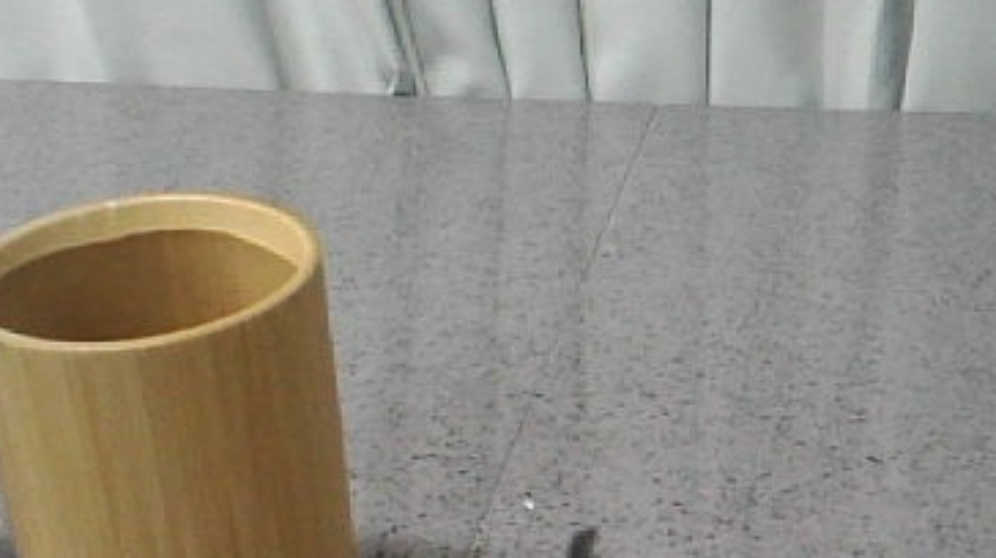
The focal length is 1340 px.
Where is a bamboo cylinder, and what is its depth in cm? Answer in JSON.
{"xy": [149, 359], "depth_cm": 27.8}
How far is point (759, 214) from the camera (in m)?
0.638
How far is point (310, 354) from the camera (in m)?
0.307
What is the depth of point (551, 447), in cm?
47.0
